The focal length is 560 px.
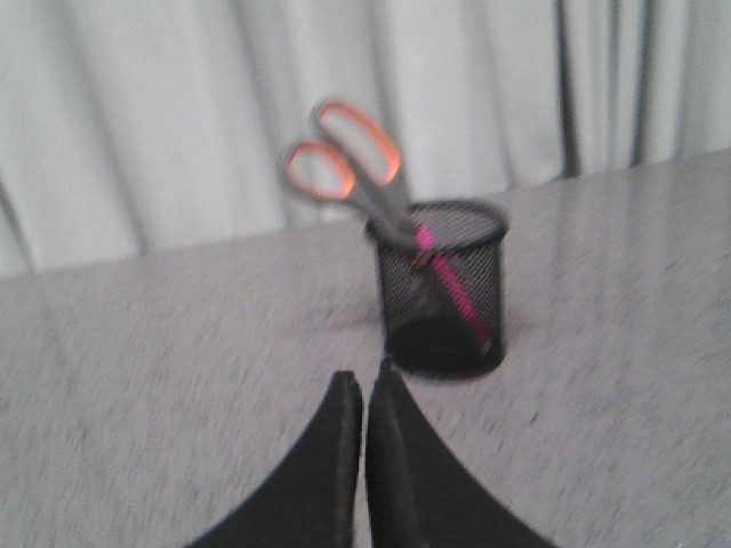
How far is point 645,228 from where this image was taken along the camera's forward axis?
1.783 feet

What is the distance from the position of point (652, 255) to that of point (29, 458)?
48.5cm

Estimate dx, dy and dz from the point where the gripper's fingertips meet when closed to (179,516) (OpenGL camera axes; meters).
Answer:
(-0.090, -0.096, -0.160)

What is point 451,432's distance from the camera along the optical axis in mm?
311

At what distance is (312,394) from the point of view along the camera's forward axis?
354 mm

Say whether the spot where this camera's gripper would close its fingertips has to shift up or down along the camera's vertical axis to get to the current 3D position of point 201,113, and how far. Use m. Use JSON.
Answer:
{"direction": "up", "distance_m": 0.171}

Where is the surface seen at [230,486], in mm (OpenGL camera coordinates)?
(-70, -121, -291)

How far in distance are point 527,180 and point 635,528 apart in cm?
56.6

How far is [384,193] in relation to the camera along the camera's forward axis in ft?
1.104

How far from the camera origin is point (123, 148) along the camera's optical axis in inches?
23.09

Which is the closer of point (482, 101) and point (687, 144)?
point (482, 101)

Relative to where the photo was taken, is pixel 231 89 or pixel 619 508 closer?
pixel 619 508

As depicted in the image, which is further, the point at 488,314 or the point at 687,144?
the point at 687,144

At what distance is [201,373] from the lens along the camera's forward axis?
0.388 meters

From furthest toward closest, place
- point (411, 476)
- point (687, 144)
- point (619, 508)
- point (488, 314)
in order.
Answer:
point (687, 144)
point (488, 314)
point (619, 508)
point (411, 476)

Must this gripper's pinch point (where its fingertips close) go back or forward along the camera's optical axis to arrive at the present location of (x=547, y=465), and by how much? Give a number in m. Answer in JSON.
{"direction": "forward", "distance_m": 0.167}

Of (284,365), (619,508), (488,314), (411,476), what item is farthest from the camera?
(284,365)

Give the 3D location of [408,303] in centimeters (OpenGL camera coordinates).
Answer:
(2.6, -3.2, -34.6)

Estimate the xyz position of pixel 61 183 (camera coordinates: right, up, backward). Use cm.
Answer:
(-30.0, 6.7, -55.8)

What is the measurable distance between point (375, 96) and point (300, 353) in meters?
0.352

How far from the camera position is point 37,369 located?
415 mm

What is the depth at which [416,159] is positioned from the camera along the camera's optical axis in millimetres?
669

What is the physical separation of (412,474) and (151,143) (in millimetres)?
580

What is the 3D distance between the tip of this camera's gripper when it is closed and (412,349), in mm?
245

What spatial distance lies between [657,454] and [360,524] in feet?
0.497

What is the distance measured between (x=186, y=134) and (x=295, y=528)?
568 mm

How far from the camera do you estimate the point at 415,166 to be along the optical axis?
2.206 feet
